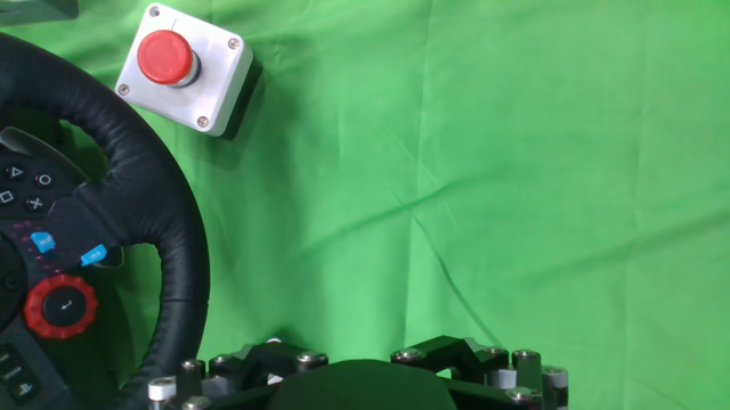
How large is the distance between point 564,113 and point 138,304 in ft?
1.24

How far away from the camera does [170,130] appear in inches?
16.44

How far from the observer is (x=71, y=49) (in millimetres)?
410

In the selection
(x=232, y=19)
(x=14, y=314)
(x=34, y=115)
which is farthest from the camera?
(x=232, y=19)

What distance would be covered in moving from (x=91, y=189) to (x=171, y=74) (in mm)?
85

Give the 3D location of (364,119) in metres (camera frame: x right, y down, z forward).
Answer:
(-0.003, -0.066, 0.419)

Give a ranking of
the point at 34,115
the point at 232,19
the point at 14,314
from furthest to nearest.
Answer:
the point at 232,19 → the point at 34,115 → the point at 14,314

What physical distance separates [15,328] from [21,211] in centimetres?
6.3

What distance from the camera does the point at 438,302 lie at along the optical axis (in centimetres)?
42.0

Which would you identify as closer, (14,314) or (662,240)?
(14,314)

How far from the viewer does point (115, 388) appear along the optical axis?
0.40 m

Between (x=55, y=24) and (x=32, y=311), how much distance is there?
248 mm

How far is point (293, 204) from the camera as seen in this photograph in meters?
0.42

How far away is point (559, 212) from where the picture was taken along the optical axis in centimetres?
42.1

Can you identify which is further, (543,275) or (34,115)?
(543,275)

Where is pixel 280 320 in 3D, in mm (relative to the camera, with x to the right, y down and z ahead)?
(-72, 98, 420)

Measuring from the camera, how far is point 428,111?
42.0cm

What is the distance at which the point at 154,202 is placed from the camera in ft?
1.06

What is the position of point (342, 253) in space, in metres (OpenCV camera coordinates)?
(-0.021, 0.043, 0.420)

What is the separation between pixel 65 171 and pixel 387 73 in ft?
0.79

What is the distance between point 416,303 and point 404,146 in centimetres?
12.9

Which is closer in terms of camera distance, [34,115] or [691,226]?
[34,115]

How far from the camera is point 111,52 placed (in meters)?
0.41
